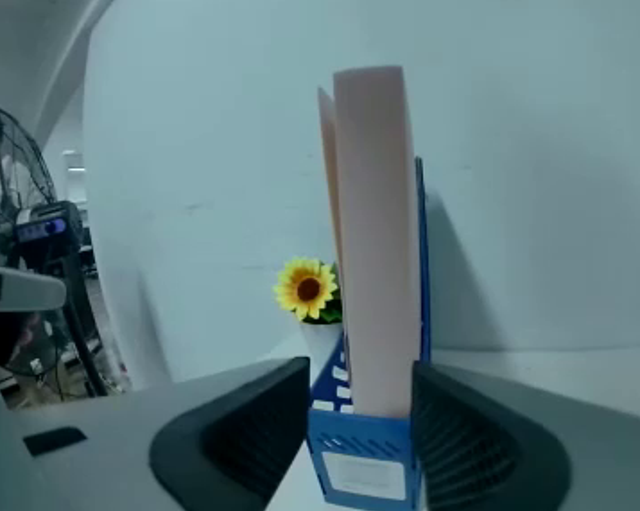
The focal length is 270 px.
the surface at (192, 34) distance from lens (centimetres) = 56.5
straight-line distance the surface at (183, 146) to the surface at (481, 34) (centimetres) = 69.1
depth to the folder @ (375, 228) (centimetres) = 13.7
file holder position in the image = (368, 456)
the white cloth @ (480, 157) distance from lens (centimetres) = white cloth not visible
